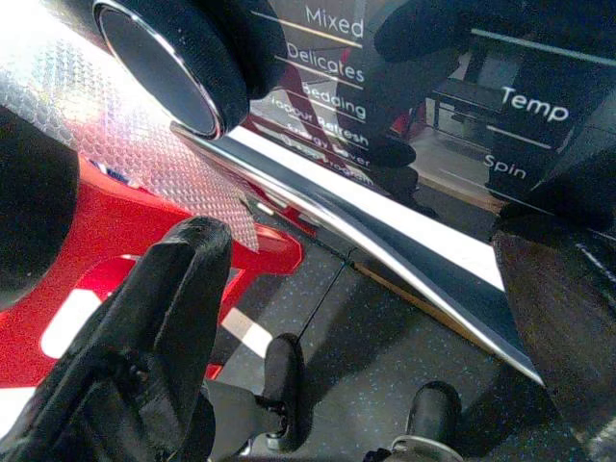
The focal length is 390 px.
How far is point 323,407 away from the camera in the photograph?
0.659 metres

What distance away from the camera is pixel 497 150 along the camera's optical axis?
0.086m

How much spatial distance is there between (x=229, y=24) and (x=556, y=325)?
0.105 m

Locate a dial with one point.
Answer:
(165, 67)

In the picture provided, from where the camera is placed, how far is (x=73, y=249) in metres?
0.379

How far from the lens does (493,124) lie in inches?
3.16

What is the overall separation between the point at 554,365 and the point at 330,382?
2.081 feet

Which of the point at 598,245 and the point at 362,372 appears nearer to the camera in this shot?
the point at 598,245

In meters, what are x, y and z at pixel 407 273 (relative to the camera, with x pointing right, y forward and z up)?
(0.047, 0.186, -0.023)

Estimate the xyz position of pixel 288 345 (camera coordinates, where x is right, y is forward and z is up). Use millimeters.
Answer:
(-36, 702, -214)

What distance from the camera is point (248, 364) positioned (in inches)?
29.04

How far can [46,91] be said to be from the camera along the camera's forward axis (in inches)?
10.26

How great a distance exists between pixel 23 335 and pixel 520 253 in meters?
0.471

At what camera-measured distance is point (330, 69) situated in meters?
0.094

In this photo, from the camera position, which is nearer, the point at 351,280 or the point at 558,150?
the point at 558,150

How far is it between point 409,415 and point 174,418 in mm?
605

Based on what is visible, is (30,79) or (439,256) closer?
(439,256)

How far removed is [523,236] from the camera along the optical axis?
8.3 cm
